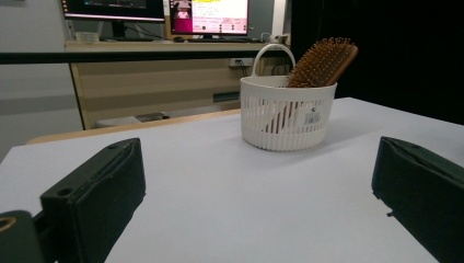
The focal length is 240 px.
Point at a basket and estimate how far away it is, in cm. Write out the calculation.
Location: (286, 113)
Opposite edges: (241, 90), (329, 109)
Size in the image = √((329 - 241)² + (109 - 90)²) = 90 px
True size ≈ 14.2 cm
Depth = focal length · true size / size in the image = 240 · 14.2 / 90 = 37.9 cm
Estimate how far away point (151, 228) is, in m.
0.220
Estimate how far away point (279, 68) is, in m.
1.794
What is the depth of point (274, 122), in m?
0.354
